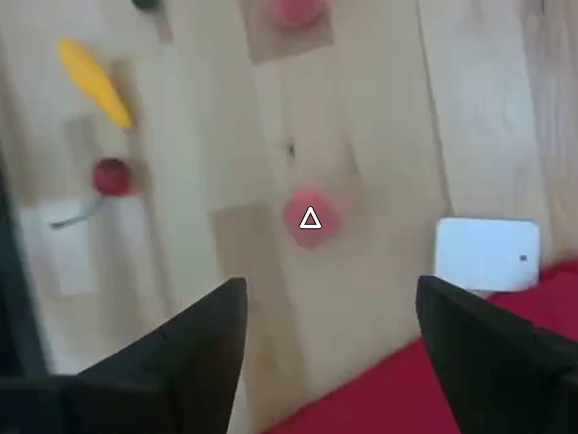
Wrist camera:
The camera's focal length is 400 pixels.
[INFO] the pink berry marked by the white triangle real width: 2.9 cm.
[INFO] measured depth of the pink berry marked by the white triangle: 21.9 cm.
